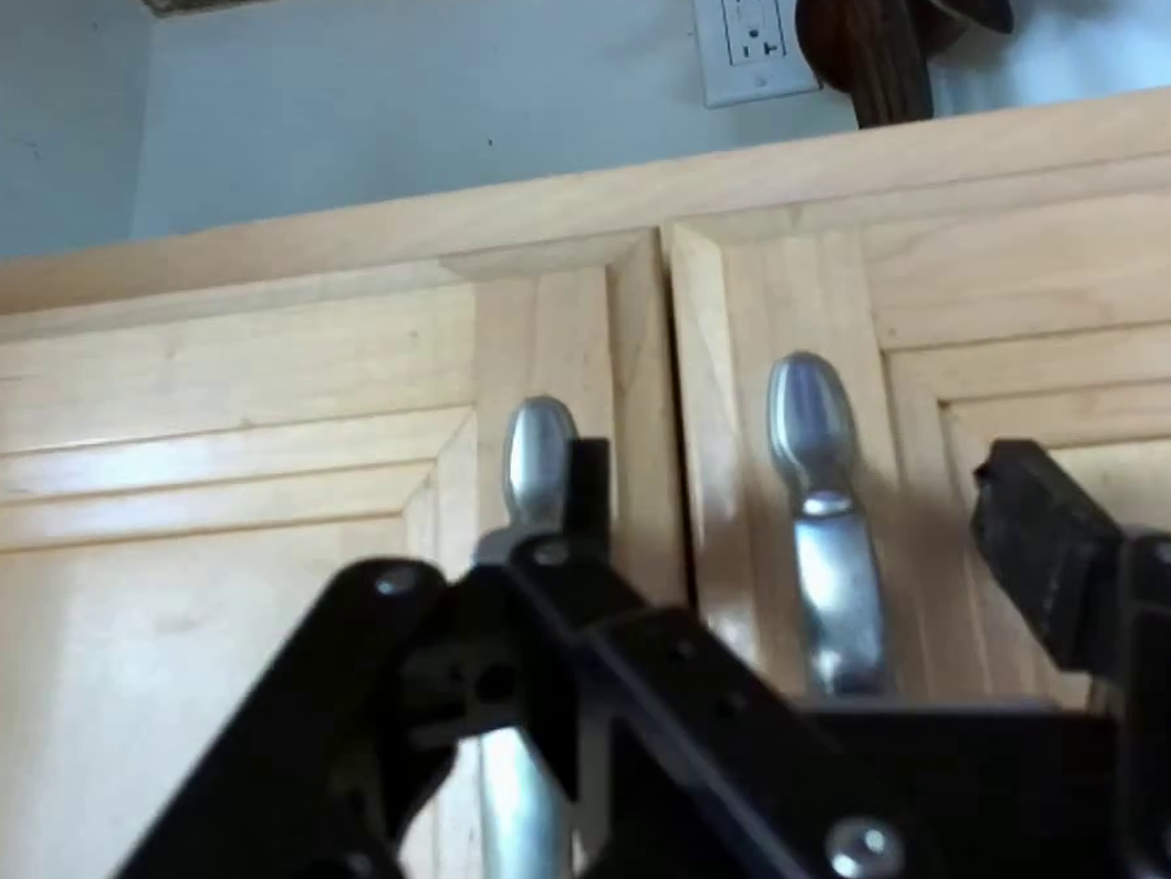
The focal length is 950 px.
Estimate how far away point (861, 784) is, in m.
0.075
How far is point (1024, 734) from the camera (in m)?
0.093
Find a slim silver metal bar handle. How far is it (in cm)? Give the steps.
Location: (837, 593)
Edge pixels: (792, 530), (864, 519)
Span in the image = sqrt((864 - 792)^2 + (530 - 519)^2) = 73 px
Actual span ≈ 1.1 cm
Depth = focal length * actual span / span in the image = 950 * 1.1 / 73 = 14.3 cm
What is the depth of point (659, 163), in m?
0.225
